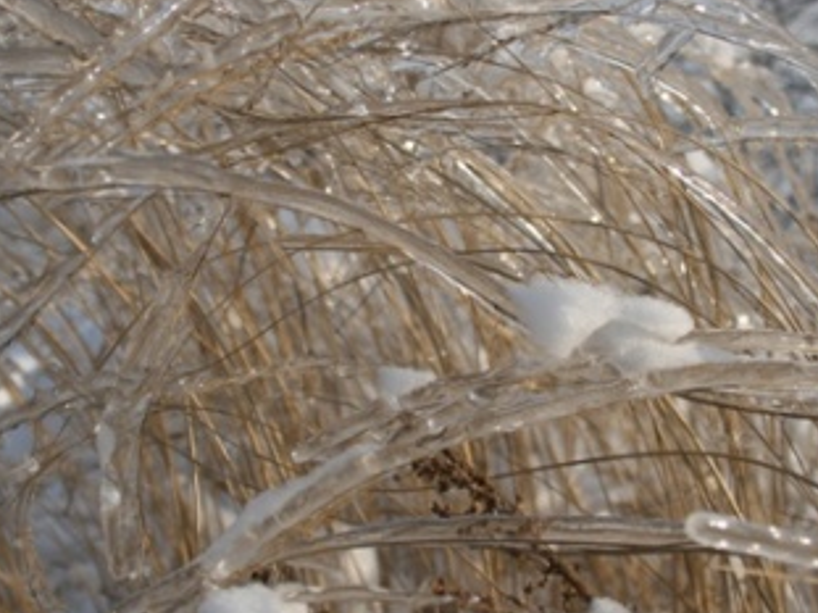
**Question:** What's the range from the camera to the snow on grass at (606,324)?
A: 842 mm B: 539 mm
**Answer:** A

